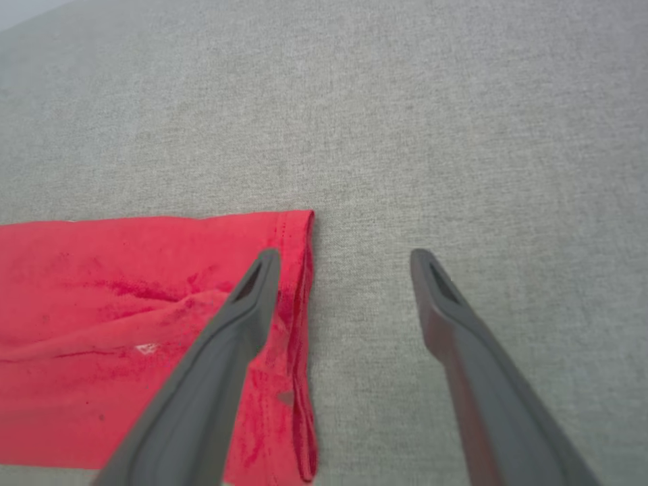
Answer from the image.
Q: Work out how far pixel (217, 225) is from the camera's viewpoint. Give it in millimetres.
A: 183 mm
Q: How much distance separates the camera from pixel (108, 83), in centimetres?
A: 26.7 cm
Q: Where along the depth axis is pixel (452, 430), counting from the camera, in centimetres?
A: 13.8 cm
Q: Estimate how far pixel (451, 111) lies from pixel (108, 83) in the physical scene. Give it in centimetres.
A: 26.7 cm
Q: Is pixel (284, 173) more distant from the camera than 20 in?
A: No
